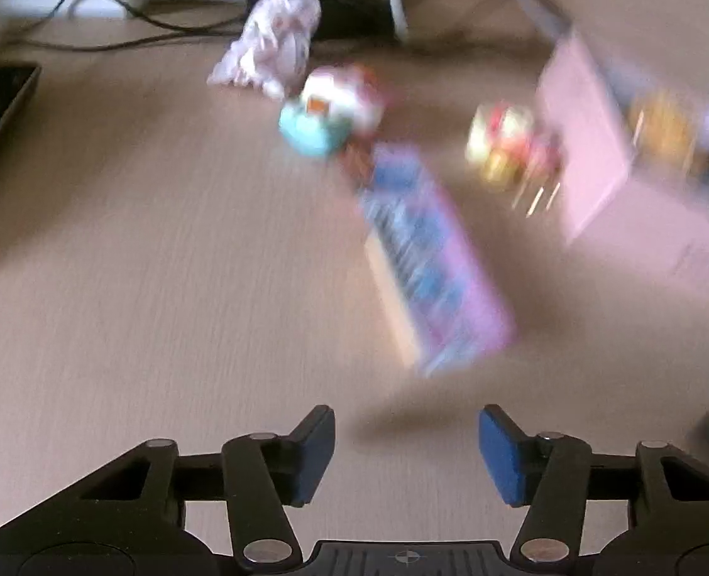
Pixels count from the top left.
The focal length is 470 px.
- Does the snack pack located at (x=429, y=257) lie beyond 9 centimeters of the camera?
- yep
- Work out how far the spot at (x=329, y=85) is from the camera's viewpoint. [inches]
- Approximately 9.3 inches.
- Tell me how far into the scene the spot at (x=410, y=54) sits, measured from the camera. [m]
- Maybe 0.344 meters.
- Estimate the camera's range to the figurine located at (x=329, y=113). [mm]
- I'd estimate 236 millimeters.
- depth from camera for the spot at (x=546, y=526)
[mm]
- About 63 millimeters.
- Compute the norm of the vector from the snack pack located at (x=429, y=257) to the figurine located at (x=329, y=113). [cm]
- Best guess: 9.8 centimeters.
